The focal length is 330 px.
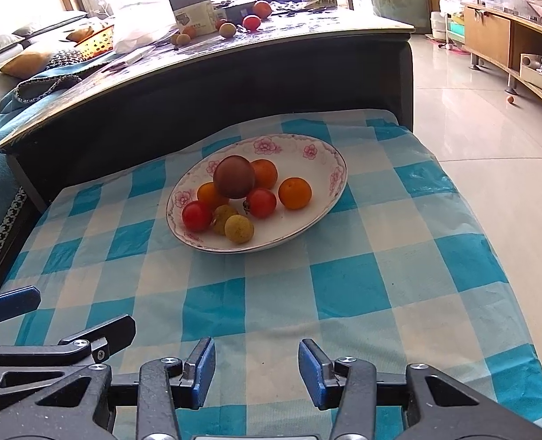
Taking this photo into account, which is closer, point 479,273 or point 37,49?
point 479,273

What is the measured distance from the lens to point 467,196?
2.341ft

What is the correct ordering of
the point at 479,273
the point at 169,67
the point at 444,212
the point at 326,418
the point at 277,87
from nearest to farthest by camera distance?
the point at 326,418, the point at 479,273, the point at 444,212, the point at 169,67, the point at 277,87

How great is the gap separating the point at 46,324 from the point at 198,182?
0.796 ft

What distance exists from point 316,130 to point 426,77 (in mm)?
1428

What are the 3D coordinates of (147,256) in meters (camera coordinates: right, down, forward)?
(-0.133, 0.037, 0.337)

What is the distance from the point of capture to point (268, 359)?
222 mm

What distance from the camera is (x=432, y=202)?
29.8 cm

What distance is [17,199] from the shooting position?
45.8cm

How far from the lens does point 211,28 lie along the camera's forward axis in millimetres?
632

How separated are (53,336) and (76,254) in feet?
0.402

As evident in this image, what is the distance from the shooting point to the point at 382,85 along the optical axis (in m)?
0.401

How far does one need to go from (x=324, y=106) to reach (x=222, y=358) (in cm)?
34.5

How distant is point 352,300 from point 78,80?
0.866 m

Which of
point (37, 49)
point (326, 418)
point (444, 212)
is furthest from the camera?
point (37, 49)

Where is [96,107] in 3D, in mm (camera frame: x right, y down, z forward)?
(-242, -168, 400)

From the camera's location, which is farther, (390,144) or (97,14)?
(97,14)

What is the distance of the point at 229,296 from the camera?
0.894ft

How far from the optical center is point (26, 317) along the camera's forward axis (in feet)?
0.992

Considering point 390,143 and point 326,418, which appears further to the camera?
point 390,143

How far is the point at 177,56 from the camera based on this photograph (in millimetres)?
418

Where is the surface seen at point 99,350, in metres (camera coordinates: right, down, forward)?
(-0.083, 0.061, 0.134)

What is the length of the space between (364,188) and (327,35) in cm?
19.1
